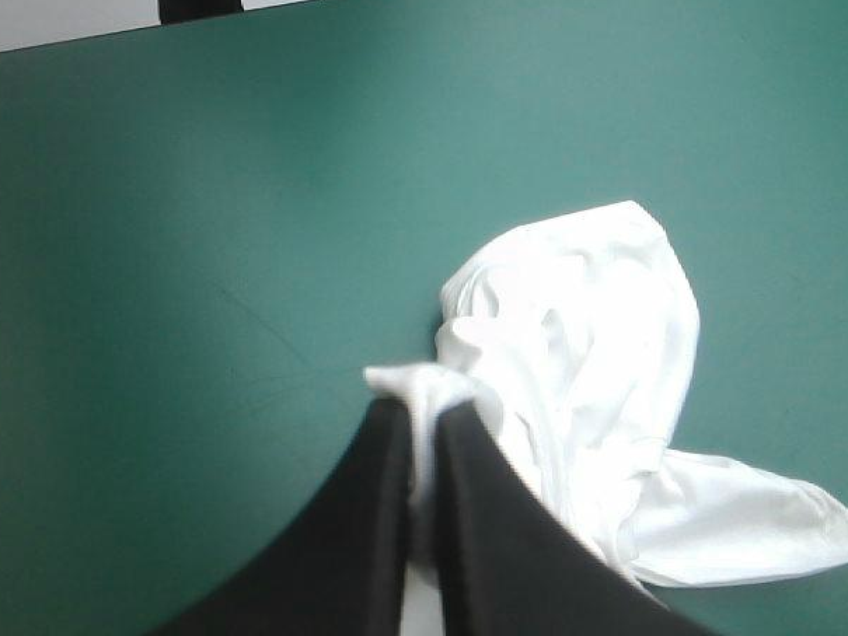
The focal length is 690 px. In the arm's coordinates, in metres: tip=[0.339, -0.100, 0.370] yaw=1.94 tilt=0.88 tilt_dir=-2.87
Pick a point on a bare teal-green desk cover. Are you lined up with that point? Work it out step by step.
Bare teal-green desk cover: pixel (233, 208)
Spot straight below the gripper: (370, 590)
Gap right in the image ≈ -0.096 m
Gap up in the image ≈ 0.242 m
Image right, in the arm's axes = (cos(yaw), sin(yaw)) = (cos(1.94), sin(1.94)) = (-0.361, 0.933)
Image up, in the arm's axes = (-sin(yaw), cos(yaw)) = (-0.933, -0.361)
Move = gap right * image right + gap up * image up = -0.096 * (-0.361, 0.933) + 0.242 * (-0.933, -0.361) = (-0.191, -0.177) m
New position = tip + move = (0.339, -0.100) + (-0.191, -0.177) = (0.148, -0.277) m
Distance to move = sqrt((-0.191)^2 + (-0.177)^2) = 0.260 m
Lined up (within 0.02 m)? 0.260 >= 0.02, so no
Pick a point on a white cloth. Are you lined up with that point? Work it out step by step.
White cloth: pixel (569, 331)
Spot straight below the gripper: (370, 590)
Gap right in the image ≈ 0.116 m
Gap up in the image ≈ 0.134 m
Image right, in the arm's axes = (cos(yaw), sin(yaw)) = (cos(1.94), sin(1.94)) = (-0.361, 0.933)
Image up, in the arm's axes = (-sin(yaw), cos(yaw)) = (-0.933, -0.361)
Move = gap right * image right + gap up * image up = 0.116 * (-0.361, 0.933) + 0.134 * (-0.933, -0.361) = (-0.167, 0.060) m
New position = tip + move = (0.339, -0.100) + (-0.167, 0.060) = (0.172, -0.040) m
Distance to move = sqrt((-0.167)^2 + 0.060^2) = 0.177 m
Lined up (within 0.02 m)? 0.177 >= 0.02, so no
